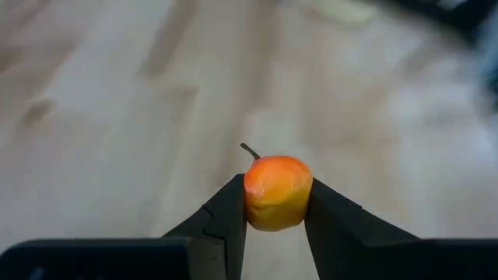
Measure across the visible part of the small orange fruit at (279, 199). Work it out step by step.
Physical size ~ 2.7 cm
Endpoints: (276, 155), (281, 228)
Size in the image = sqrt((281 - 276)**2 + (228 - 155)**2) = 73 px
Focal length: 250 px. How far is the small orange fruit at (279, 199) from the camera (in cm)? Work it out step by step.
Distance = focal length * physical size / size in the image = 250 * 2.7 / 73 = 9.2 cm
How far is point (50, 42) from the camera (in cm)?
17.2
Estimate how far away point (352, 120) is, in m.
0.227
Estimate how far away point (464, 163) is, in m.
0.248
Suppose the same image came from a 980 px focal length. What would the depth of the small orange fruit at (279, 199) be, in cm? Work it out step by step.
Distance = focal length * physical size / size in the image = 980 * 2.7 / 73 = 36.2 cm
